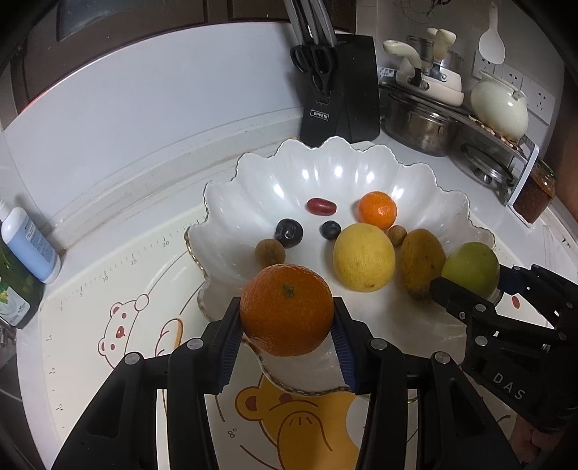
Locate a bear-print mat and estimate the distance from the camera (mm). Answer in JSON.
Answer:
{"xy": [145, 325], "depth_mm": 177}

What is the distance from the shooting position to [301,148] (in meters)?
0.257

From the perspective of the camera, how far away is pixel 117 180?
10.34 inches

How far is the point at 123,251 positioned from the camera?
23.7cm

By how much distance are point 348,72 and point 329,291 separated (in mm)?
335

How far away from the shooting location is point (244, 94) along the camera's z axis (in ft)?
1.025

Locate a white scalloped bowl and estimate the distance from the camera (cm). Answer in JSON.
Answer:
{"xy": [325, 170], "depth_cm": 26.5}

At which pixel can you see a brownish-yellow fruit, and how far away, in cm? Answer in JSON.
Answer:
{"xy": [423, 268], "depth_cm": 17.0}

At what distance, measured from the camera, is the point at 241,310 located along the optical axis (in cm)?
10.0

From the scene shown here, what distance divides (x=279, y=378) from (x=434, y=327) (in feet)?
0.485

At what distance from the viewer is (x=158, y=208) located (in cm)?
28.7

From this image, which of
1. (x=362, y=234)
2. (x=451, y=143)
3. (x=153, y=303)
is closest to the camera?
(x=362, y=234)

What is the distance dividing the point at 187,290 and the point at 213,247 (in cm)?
6.6

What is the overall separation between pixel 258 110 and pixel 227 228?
0.275m

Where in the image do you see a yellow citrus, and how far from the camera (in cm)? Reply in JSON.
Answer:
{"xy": [363, 257], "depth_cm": 15.9}

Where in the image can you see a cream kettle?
[500, 109]

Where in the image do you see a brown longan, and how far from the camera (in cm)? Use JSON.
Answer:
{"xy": [270, 252], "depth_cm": 19.6}

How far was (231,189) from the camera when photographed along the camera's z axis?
216 millimetres

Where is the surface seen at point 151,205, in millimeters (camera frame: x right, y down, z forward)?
(-208, -62, 293)

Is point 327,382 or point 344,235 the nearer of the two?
point 327,382

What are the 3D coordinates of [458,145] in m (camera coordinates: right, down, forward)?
(0.441, -0.256, 0.396)

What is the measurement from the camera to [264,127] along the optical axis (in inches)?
14.50

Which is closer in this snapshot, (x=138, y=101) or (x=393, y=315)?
(x=393, y=315)
